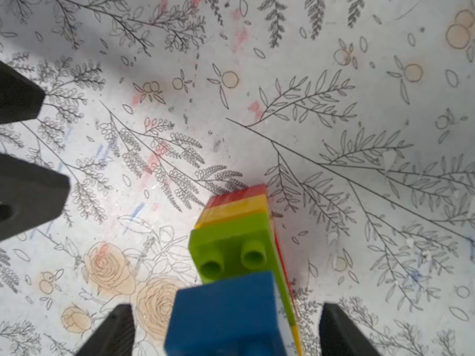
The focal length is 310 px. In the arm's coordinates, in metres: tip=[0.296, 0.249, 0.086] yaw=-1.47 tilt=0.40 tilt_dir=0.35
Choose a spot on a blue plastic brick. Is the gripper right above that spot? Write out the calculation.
Blue plastic brick: at (232, 350)
Spot straight below the gripper: (228, 320)
Error right in the picture ≈ 0.003 m
Error up in the picture ≈ 0.002 m
Picture right, in the arm's axes = (cos(yaw), sin(yaw)) = (cos(-1.47), sin(-1.47)) = (0.101, -0.995)
Picture up, in the arm's axes = (-sin(yaw), cos(yaw)) = (0.995, 0.101)
Move = error right · picture right + error up · picture up = 0.003 · (0.101, -0.995) + 0.002 · (0.995, 0.101) = (0.002, -0.003) m
Goal = tip + move = (0.296, 0.249) + (0.002, -0.003) = (0.298, 0.246) m
Length of the move = √(0.002² + (-0.003)²) = 0.004 m
Lined up (within 0.02 m)? 0.004 < 0.02, so yes
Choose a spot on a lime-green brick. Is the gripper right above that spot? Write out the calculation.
Lime-green brick: at (232, 247)
Spot straight below the gripper: (228, 320)
Error right in the picture ≈ -0.001 m
Error up in the picture ≈ 0.013 m
Picture right, in the arm's axes = (cos(yaw), sin(yaw)) = (cos(-1.47), sin(-1.47)) = (0.101, -0.995)
Picture up, in the arm's axes = (-sin(yaw), cos(yaw)) = (0.995, 0.101)
Move = error right · picture right + error up · picture up = -0.001 · (0.101, -0.995) + 0.013 · (0.995, 0.101) = (0.013, 0.002) m
Goal = tip + move = (0.296, 0.249) + (0.013, 0.002) = (0.309, 0.251) m
Length of the move = √(0.013² + 0.002²) = 0.013 m
Lined up (within 0.02 m)? 0.013 < 0.02, so yes
